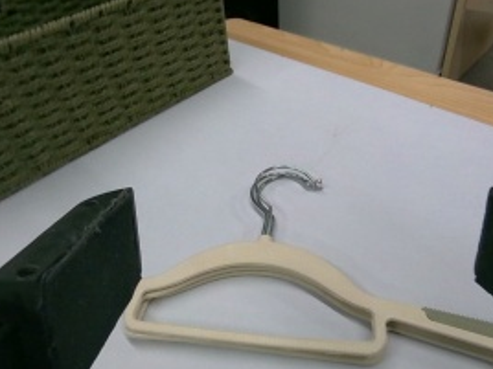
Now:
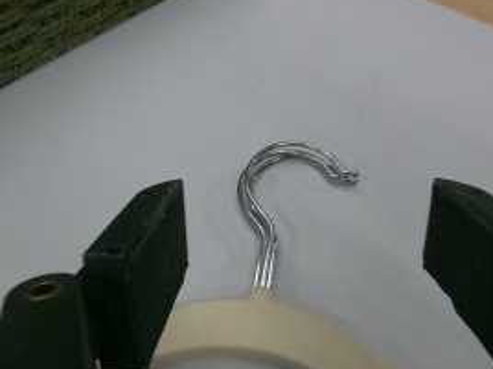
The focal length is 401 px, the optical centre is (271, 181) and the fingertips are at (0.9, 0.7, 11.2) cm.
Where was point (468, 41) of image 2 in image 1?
[395, 108]
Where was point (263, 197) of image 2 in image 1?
[266, 197]
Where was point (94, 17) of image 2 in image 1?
[157, 103]
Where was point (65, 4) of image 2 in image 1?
[141, 95]
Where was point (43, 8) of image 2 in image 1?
[129, 98]
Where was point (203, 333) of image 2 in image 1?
[233, 258]
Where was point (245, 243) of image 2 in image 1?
[256, 222]
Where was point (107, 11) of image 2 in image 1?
[165, 99]
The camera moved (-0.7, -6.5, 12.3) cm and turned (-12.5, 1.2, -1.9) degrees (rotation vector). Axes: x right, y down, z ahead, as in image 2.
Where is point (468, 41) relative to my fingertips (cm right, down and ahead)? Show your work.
Same point in image 1: (395, 108)
Lens distortion: small
Without the rotation = (395, 108) rotated by (12.5, -1.2, 1.9) degrees = (398, 18)
Parallax in x = 398 - 468 = -70 px
Pixels from centre = 398 - 271 = 127 px
Depth = (focal length * move right - pixels from centre * move ahead) / parallax = (401 * (-0.7) - 127 * 12.3) / (-70) = (-280.7 - 1562.1) / (-70) = -1842.8 / (-70) = 26.3 cm
Right of the camera = (x - centre x) * depth / focal length = (468 - 271) * 26.3 / 401 = 12.9 cm
Down from the camera = (y - centre y) * depth / focal length = (41 - 181) * 26.3 / 401 = -9.2 cm
Offset = (right, down, depth) - fingertips = (12.9, -9.2, 26.3) - (0.9, 0.7, 11.2) = (12.0, -9.9, 15.1) cm
Between the fingers? no
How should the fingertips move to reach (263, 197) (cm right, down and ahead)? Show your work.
Same point in image 1: (266, 197)
Lens distortion: small
Without the rotation = (266, 197) rotated by (12.5, -1.2, 1.9) degrees = (258, 108)
Parallax in y = 108 - 197 = -89 px
Pixels from centre = 108 - 181 = -73 px
Depth = (focal length * move down - pixels from centre * move ahead) / parallax = (401 * (-6.5) - (-73) * 12.3) / (-89) = (-2606.5 - (-897.9)) / (-89) = -1708.6 / (-89) = 19.2 cm
Right of the camera = (x - centre x) * depth / focal length = (263 - 271) * 19.2 / 401 = -0.4 cm
Down from the camera = (y - centre y) * depth / focal length = (197 - 181) * 19.2 / 401 = 0.8 cm
Offset = (right, down, depth) - fingertips = (-0.4, 0.8, 19.2) - (0.9, 0.7, 11.2) = (-1.3, 0.1, 8.0) cm
Between the fingers? no
